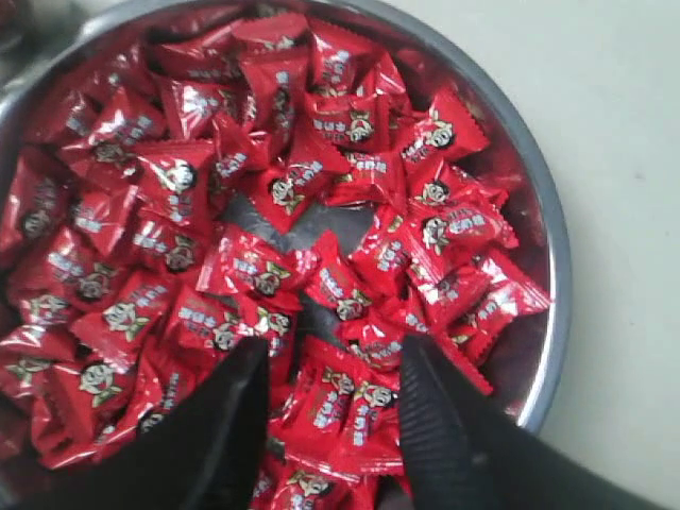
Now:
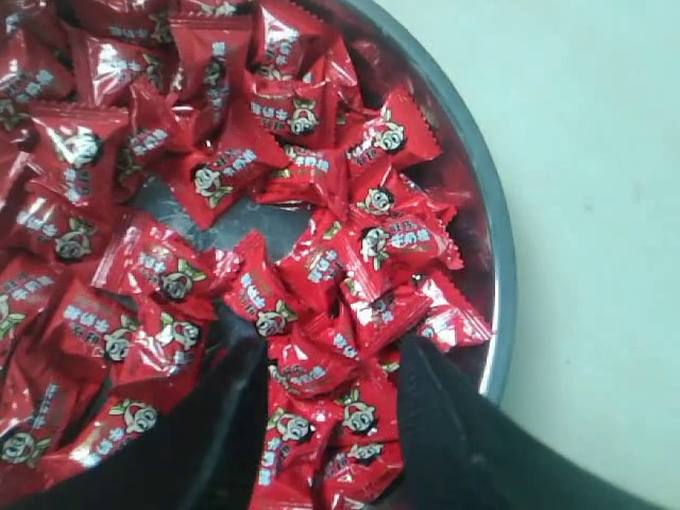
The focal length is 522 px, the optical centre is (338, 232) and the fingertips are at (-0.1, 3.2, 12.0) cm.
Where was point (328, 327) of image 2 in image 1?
[400, 308]
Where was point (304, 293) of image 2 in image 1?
[376, 281]
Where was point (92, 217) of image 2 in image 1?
[193, 233]
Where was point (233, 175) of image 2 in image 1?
[304, 185]
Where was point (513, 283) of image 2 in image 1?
[567, 255]
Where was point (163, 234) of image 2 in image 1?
[250, 241]
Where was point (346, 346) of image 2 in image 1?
[418, 324]
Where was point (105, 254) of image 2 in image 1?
[205, 263]
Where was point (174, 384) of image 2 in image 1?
[274, 366]
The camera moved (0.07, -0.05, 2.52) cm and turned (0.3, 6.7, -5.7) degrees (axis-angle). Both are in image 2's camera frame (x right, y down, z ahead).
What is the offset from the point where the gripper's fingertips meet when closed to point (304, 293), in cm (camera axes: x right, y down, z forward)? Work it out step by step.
In image 1: (376, 281)
Lens distortion: small
With the camera's turn undone = (376, 281) rotated by (-0.3, -6.7, 5.7) degrees = (310, 284)
Shift in y = 284 − 293 = -9 px, too small to triangulate
Depth ≈ 19.3 cm
Right of the camera = (x − centre x) × depth / focal length = (304 − 338) × 19.3 / 522 = -1.3 cm
Down from the camera = (y − centre y) × depth / focal length = (293 − 232) × 19.3 / 522 = 2.3 cm
From the fingertips = (right, down, depth) − fingertips = (-1.3, 2.3, 19.3) − (-0.1, 3.2, 12.0) = (-1.2, -0.9, 7.3) cm
Is that point where the fingertips would close? no
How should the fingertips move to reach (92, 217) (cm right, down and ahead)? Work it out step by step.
In image 1: (193, 233)
Lens distortion: small
With the camera's turn undone = (193, 233) rotated by (-0.3, -6.7, 5.7) degrees = (125, 218)
Shift in x = 125 − 92 = 33 px
Pixels from centre = 125 − 338 = -213 px
Depth = (focal length × move right − pixels from centre × move ahead) / shift = (522 × 0.07 − (-213) × 2.52) / 33 = (36.54 − (-536.76)) / 33 = 573.3 / 33 = 17.4 cm
Right of the camera = (x − centre x) × depth / focal length = (92 − 338) × 17.4 / 522 = -8.2 cm
Down from the camera = (y − centre y) × depth / focal length = (217 − 232) × 17.4 / 522 = -0.5 cm
From the fingertips = (right, down, depth) − fingertips = (-8.2, -0.5, 17.4) − (-0.1, 3.2, 12.0) = (-8.1, -3.7, 5.4) cm
Is that point where the fingertips would close? no
